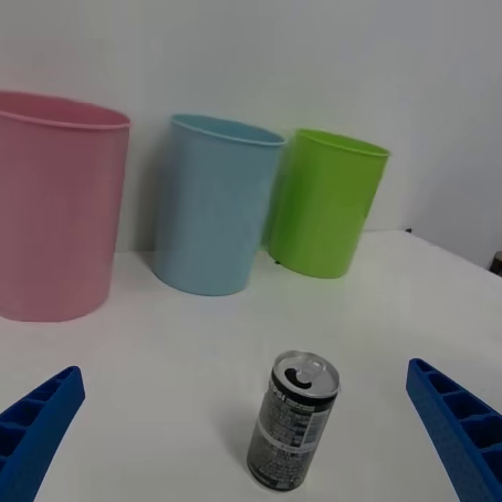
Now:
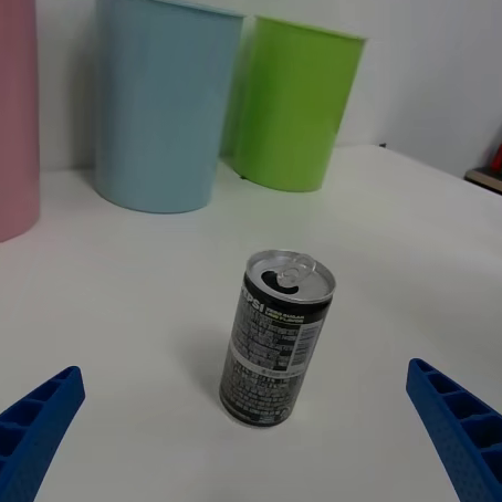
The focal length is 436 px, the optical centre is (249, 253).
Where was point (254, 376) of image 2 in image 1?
[275, 449]
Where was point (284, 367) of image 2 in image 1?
[298, 444]
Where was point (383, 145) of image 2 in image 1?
[408, 230]
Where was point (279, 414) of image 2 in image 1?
[293, 481]
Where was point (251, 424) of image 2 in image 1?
[270, 488]
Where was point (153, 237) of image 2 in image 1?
[199, 317]
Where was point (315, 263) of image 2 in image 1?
[326, 363]
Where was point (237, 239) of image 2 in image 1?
[268, 323]
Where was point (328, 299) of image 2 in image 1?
[334, 394]
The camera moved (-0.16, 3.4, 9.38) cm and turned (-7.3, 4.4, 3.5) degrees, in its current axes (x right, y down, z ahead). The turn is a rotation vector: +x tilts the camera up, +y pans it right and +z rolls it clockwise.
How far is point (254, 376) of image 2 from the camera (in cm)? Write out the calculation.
In image 1: (275, 449)
Lens distortion: small
With the camera's turn undone = (275, 449) rotated by (7.3, -4.4, -3.5) degrees = (251, 384)
Parallax in y = 384 - 376 = 8 px, too small to triangulate
Depth by eye: about 25.7 cm
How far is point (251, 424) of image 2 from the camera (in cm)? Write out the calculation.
In image 1: (270, 488)
Lens distortion: small
With the camera's turn undone = (270, 488) rotated by (7.3, -4.4, -3.5) degrees = (248, 420)
Parallax in y = 420 - 424 = -4 px, too small to triangulate
Depth by eye: about 27.5 cm
